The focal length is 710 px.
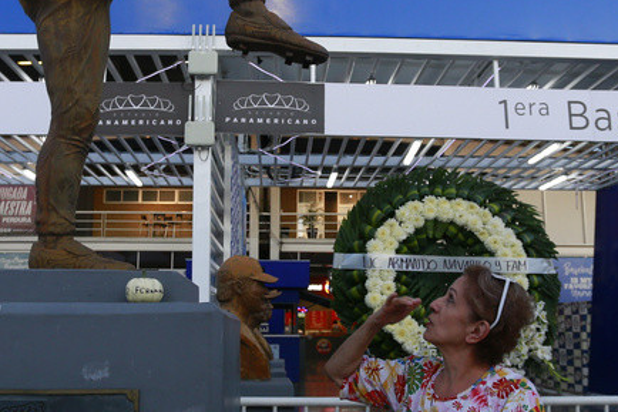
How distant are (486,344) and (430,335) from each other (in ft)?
0.50

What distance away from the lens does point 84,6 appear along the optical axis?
2392 mm

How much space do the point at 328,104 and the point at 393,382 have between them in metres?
4.64

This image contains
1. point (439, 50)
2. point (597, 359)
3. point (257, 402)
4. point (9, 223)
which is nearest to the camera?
point (257, 402)

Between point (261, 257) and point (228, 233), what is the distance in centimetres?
1425

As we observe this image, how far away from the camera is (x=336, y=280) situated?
4.65m

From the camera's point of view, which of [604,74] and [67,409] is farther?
[604,74]

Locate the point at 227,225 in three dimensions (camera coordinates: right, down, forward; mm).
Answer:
(-989, 239, 8585)

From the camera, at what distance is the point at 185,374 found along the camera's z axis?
190cm

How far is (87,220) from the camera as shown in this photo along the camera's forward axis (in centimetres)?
2442

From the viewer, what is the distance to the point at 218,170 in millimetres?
7414

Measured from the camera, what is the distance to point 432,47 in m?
7.43

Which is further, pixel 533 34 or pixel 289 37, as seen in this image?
pixel 533 34

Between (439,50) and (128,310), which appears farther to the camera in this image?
(439,50)

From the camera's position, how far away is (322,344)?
16.9m

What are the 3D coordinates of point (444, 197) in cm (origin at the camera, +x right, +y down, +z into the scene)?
(89, -6, 467)

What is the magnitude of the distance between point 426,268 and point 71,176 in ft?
8.42

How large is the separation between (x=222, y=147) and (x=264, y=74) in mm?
1008

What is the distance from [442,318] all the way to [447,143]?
28.7 ft

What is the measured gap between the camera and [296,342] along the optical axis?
477 inches

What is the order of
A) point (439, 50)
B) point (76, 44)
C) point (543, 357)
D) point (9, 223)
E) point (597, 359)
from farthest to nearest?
point (9, 223), point (597, 359), point (439, 50), point (543, 357), point (76, 44)

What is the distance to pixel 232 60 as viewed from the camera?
25.2 feet

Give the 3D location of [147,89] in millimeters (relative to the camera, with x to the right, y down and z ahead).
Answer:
(-1547, -1118, 6801)
